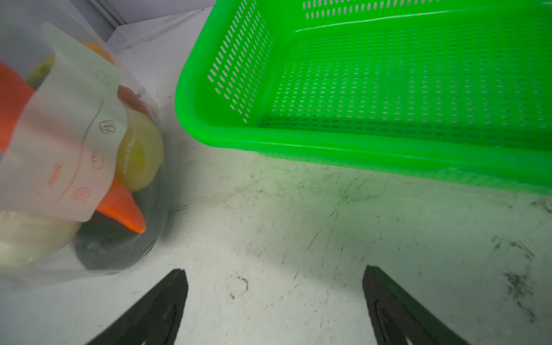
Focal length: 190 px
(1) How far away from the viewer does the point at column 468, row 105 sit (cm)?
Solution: 18.6 cm.
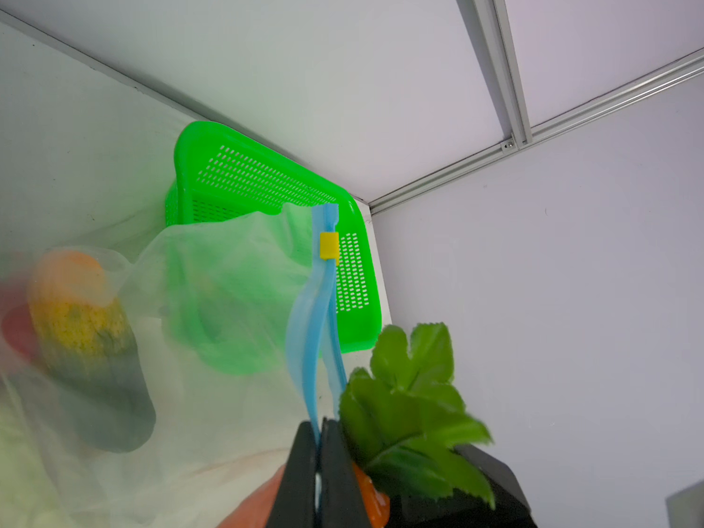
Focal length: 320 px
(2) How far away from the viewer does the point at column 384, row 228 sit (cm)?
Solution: 94.2 cm.
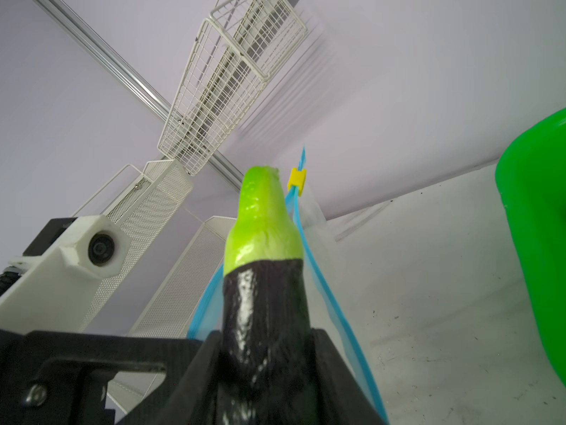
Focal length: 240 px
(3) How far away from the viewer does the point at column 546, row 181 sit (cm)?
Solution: 24.8 cm.
